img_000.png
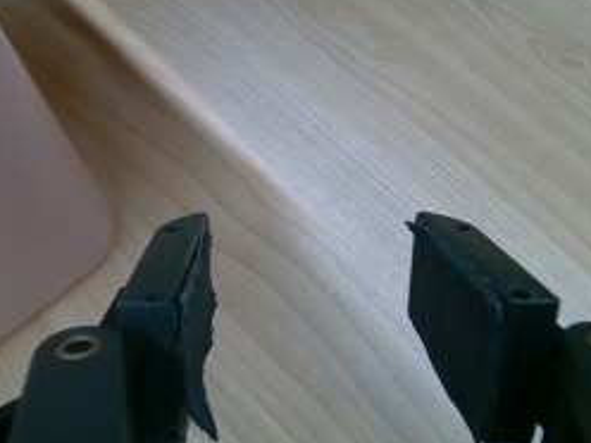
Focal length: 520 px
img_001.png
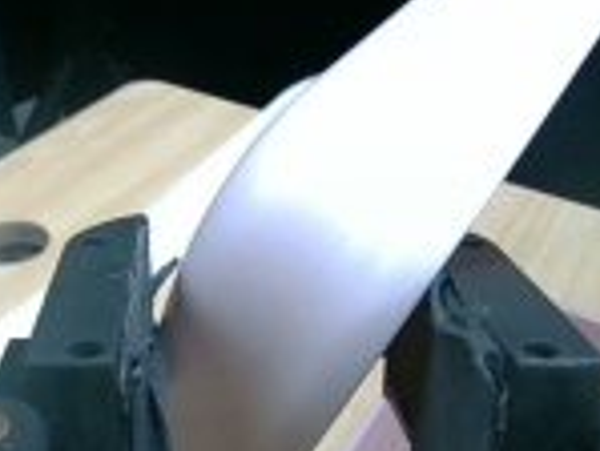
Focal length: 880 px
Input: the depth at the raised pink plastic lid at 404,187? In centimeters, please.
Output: About 9.1 cm
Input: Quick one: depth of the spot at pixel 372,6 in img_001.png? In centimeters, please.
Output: About 119.1 cm
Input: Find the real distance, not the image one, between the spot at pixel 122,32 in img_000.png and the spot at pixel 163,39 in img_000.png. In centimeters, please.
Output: About 2.2 cm
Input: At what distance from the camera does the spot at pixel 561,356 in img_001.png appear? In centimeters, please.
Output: About 7.8 cm
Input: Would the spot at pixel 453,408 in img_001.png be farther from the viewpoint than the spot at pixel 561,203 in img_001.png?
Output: No
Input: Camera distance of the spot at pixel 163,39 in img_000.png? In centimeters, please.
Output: About 25.4 cm
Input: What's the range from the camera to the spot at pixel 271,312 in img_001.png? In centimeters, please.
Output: About 9.1 cm
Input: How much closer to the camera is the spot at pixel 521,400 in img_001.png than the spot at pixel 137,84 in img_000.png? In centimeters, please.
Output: 16.4 cm
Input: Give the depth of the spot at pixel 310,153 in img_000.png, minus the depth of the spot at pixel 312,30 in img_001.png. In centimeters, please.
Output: -103.3 cm
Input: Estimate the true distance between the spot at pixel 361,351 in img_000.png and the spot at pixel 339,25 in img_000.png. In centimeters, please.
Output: About 16.1 cm
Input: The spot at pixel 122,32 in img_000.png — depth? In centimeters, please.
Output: About 25.5 cm
